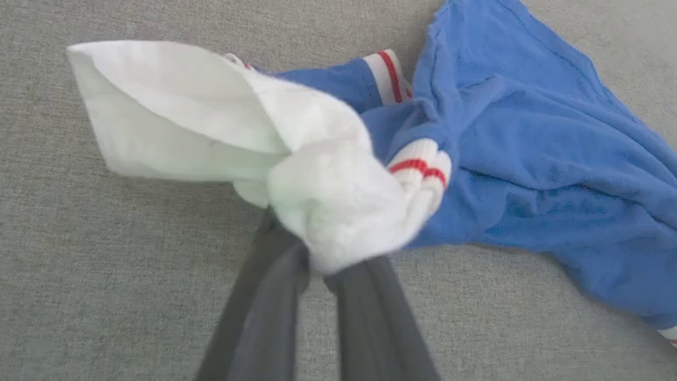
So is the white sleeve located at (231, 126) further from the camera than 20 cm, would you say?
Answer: no
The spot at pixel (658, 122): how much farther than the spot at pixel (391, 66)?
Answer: ~12.4 cm
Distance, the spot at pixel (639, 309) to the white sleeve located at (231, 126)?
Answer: ~26.1 cm
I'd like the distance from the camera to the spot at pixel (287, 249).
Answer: ~7.8 cm
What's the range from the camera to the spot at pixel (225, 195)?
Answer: ~19.3 cm
